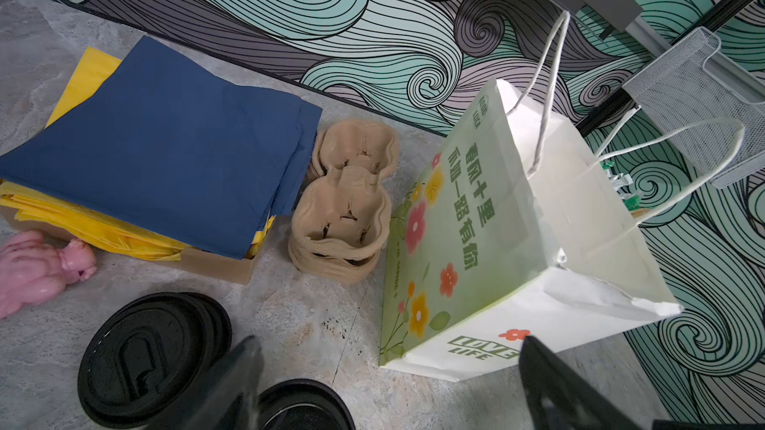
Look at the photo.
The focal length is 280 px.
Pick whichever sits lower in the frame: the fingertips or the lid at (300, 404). the lid at (300, 404)
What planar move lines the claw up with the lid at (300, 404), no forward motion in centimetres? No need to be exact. left 6 cm, then down 11 cm
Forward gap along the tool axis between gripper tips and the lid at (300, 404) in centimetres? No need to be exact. 4 cm
